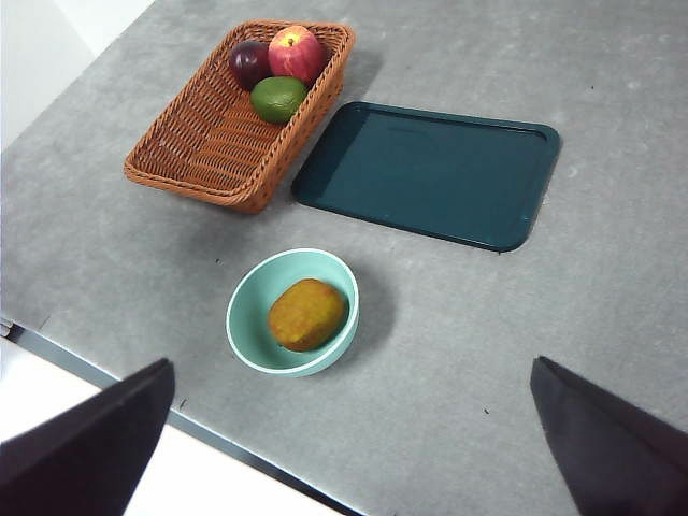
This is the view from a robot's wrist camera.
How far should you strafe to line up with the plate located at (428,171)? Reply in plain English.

About 3.3 in to the right.

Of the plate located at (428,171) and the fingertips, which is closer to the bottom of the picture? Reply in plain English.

The fingertips are nearer the bottom of the picture than the plate located at (428,171).

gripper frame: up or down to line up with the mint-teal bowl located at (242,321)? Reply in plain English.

It's down in the gripper's frame.

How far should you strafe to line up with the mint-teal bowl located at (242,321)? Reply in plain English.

About 3.9 in to the left.

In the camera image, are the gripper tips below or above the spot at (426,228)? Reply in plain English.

The gripper tips appear below the spot at (426,228) in the camera image.

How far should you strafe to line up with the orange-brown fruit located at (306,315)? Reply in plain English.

About 1.6 in to the left.

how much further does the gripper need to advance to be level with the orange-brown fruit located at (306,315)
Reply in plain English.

About 10.7 in, forward only.

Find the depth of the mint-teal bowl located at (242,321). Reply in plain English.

17.1 in.

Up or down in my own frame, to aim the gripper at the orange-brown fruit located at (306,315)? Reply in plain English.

It's down in the gripper's frame.

